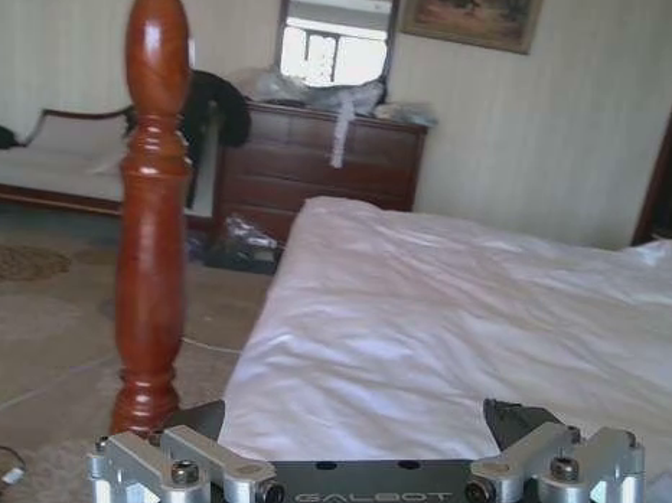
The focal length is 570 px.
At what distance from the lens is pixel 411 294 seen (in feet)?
3.273

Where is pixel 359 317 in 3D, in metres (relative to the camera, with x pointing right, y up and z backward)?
(0.035, -0.100, -0.847)

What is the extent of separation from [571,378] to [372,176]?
2600 mm

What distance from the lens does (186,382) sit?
187.6cm

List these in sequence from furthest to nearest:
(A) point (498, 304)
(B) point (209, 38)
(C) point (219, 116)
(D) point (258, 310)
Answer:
1. (B) point (209, 38)
2. (C) point (219, 116)
3. (D) point (258, 310)
4. (A) point (498, 304)

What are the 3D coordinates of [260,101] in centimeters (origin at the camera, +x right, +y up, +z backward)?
(-42.3, 83.5, -321.3)

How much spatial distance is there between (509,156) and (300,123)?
4.719 feet

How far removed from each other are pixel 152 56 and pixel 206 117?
2.362 meters

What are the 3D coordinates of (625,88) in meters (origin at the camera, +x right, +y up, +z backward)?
(1.823, 1.025, -3.655)

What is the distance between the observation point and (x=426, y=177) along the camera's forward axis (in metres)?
3.794

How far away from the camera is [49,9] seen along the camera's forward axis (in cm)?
353.2

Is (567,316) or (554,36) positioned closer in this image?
(567,316)

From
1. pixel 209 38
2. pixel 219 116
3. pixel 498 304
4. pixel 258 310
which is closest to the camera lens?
pixel 498 304

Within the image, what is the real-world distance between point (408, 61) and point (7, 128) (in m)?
2.625

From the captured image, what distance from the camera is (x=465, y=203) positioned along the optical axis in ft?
12.584

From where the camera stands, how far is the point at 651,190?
12.341 ft

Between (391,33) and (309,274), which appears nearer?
(309,274)

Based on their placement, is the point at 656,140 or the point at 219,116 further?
the point at 656,140

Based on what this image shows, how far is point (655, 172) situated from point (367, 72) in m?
1.979

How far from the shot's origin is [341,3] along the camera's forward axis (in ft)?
11.417

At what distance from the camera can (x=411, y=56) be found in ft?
11.840

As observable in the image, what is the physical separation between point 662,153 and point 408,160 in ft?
5.684

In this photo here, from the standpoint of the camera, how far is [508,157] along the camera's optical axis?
3.762 meters
